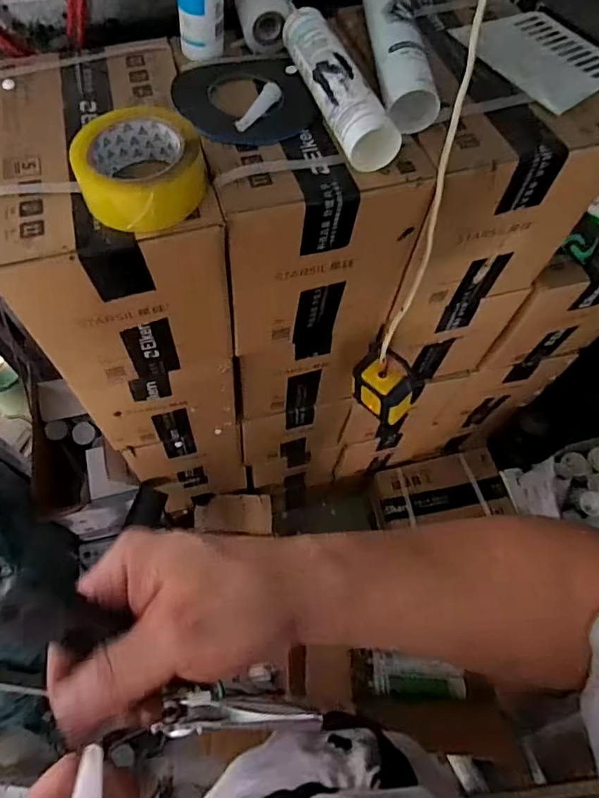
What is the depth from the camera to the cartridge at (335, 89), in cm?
51.7
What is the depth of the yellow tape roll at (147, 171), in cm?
45.2
